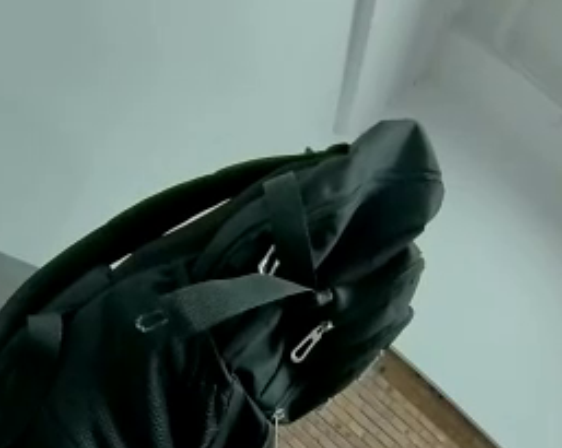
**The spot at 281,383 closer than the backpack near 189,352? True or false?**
false

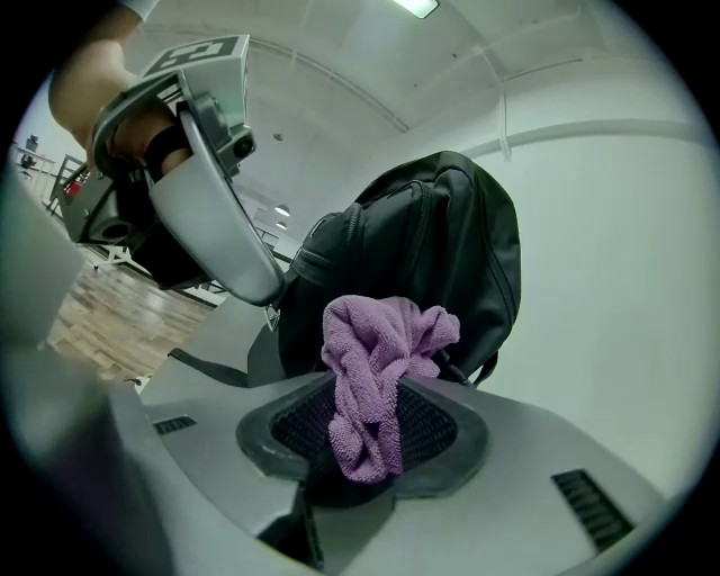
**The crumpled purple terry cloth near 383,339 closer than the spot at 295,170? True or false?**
true

